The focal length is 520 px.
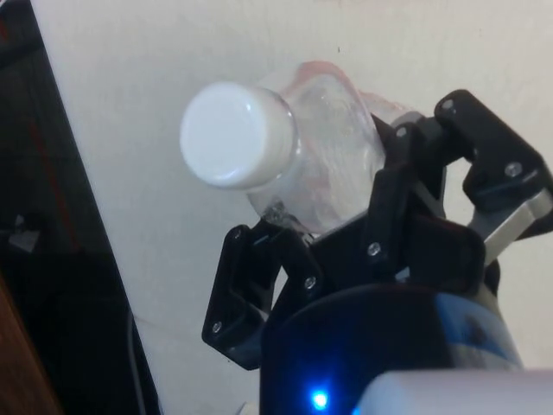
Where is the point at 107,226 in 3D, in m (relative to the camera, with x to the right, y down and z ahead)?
(-0.210, 0.011, 0.650)

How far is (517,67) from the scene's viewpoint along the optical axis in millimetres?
490

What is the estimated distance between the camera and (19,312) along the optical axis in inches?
32.89

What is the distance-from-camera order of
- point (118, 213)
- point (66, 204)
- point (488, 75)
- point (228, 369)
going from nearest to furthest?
point (488, 75)
point (118, 213)
point (228, 369)
point (66, 204)

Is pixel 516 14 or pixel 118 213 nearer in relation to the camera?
pixel 516 14

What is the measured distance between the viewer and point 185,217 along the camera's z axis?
0.626 m

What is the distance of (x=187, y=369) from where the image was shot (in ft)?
2.529

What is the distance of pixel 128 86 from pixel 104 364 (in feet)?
3.481

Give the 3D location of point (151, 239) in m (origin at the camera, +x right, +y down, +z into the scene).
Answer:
(-0.157, 0.028, 0.652)

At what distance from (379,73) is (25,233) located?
155.2 centimetres

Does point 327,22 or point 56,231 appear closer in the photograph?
point 327,22

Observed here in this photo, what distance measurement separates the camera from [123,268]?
0.683 m

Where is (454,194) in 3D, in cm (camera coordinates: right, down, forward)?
(19.0, -2.5, 56.7)

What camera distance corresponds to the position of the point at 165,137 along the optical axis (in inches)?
22.57

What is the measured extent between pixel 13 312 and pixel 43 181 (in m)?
0.890

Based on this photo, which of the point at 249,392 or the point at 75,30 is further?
the point at 249,392

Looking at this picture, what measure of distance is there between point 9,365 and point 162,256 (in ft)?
1.367

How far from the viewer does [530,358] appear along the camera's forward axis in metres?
0.680

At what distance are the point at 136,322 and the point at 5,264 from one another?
1.302 meters

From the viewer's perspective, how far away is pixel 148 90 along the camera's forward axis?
547 millimetres

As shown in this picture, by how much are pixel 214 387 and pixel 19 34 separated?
991 mm

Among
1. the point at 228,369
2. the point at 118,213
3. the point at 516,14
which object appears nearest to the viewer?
the point at 516,14

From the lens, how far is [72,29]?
0.524m
